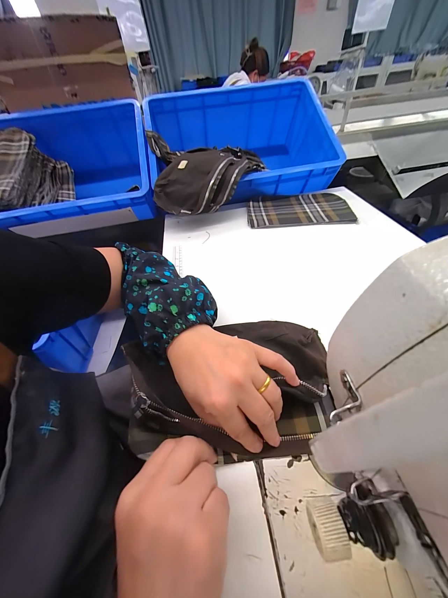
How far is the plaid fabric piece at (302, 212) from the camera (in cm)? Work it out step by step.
Opposite edges: (247, 214), (351, 208)
Physical span ~ 27.7 cm
Span in pixels = sqrt((351 - 247)**2 + (214 - 208)**2) = 104 px
Focal length ~ 210 px
Depth = focal length * physical span / span in pixels = 210 * 27.7 / 104 = 55.9 cm
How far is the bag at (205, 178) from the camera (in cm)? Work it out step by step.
Opposite edges: (148, 145), (266, 168)
Physical span ~ 32.9 cm
Span in pixels = sqrt((266 - 148)**2 + (168 - 145)**2) = 120 px
Depth = focal length * physical span / span in pixels = 210 * 32.9 / 120 = 57.6 cm
